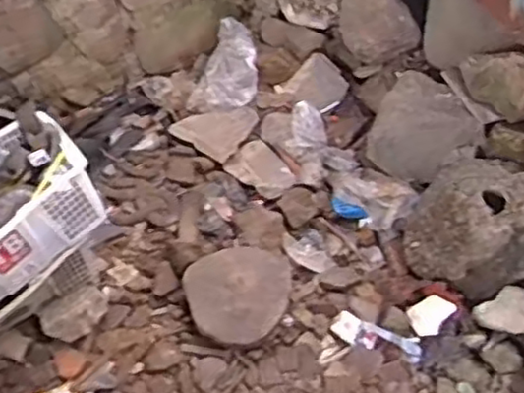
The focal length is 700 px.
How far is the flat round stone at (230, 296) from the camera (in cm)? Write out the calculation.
Opposite edges: (182, 286), (292, 286)
Actual size ≈ 27.1 cm
Apparent size = 292 − 182 = 110 px
Distance = focal length × actual size ÷ apparent size = 700 × 27.1 ÷ 110 = 172.5 cm
